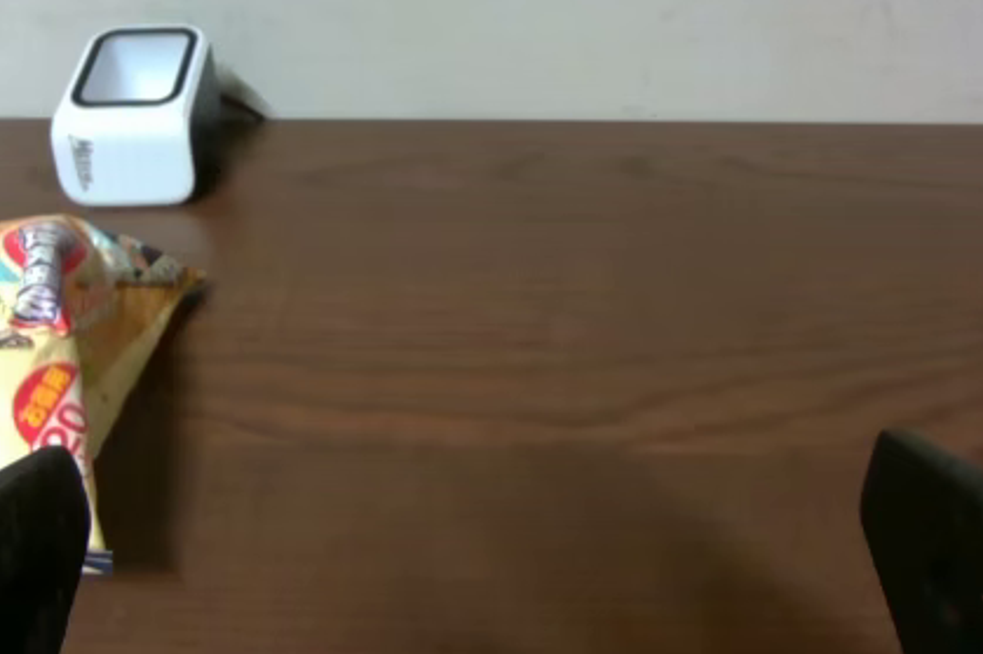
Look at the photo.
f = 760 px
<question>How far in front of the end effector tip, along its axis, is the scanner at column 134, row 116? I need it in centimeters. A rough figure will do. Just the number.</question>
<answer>39</answer>
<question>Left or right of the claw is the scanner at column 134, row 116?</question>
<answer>left</answer>
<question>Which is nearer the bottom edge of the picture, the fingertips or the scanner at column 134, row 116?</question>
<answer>the fingertips</answer>
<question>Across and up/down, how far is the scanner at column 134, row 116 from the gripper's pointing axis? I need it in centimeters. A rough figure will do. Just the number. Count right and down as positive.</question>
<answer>-21, 6</answer>
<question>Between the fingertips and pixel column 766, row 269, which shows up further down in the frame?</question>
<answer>the fingertips</answer>
